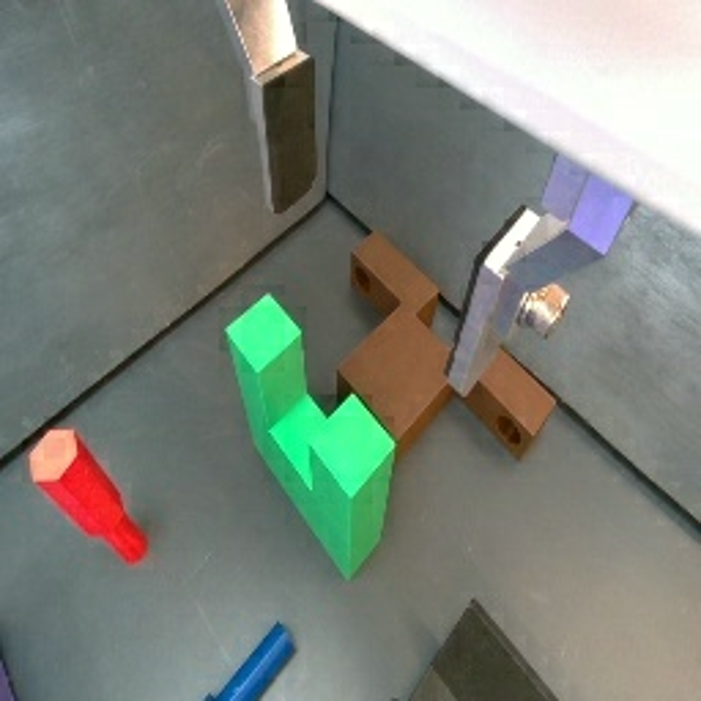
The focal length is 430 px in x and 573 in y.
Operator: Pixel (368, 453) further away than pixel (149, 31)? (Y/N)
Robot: N
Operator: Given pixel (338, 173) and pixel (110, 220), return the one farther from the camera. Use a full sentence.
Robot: For pixel (338, 173) versus pixel (110, 220), the deeper object is pixel (338, 173).
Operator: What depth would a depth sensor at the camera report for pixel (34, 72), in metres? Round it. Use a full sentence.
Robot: Along the camera's viewing axis, pixel (34, 72) is 0.29 meters out.
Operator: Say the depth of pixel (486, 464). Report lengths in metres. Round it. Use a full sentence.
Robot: Pixel (486, 464) has a depth from the camera of 0.31 meters.
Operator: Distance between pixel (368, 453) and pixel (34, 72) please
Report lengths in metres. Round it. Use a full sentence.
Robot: Measured point to point, pixel (368, 453) and pixel (34, 72) are 0.30 meters apart.
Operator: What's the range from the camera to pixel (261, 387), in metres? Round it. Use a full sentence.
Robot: The camera is separated from pixel (261, 387) by 0.23 meters.
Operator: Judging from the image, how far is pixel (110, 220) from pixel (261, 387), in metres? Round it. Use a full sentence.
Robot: Pixel (110, 220) and pixel (261, 387) sit about 0.19 meters from each other.
